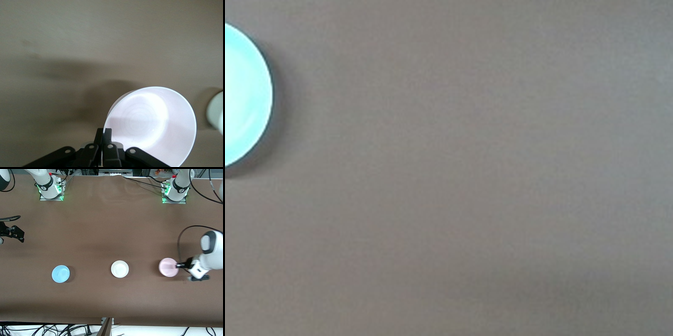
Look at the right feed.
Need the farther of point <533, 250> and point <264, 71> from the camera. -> point <533, 250>
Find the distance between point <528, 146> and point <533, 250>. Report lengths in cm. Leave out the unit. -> 8.9
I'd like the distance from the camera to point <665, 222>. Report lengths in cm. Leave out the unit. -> 59.2
